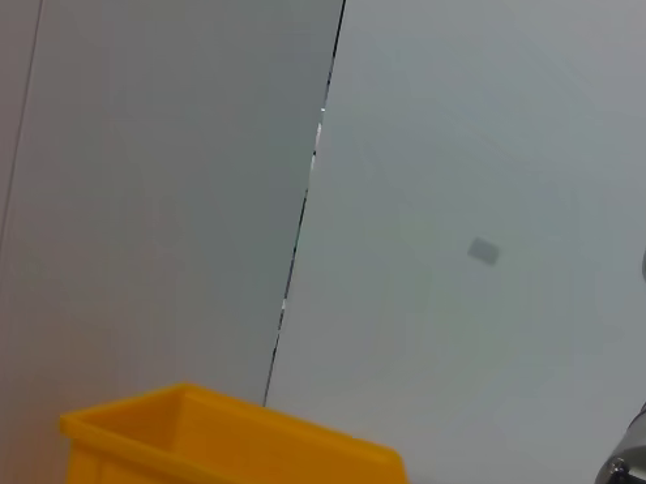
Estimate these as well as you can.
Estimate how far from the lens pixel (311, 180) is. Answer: 840 millimeters.
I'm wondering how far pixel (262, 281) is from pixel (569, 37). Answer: 384 millimeters.
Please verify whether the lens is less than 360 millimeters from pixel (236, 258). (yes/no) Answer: No.
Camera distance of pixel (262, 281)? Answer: 796 millimeters.
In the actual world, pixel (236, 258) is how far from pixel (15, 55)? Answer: 315 millimeters.
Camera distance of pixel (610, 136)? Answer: 770 millimeters.
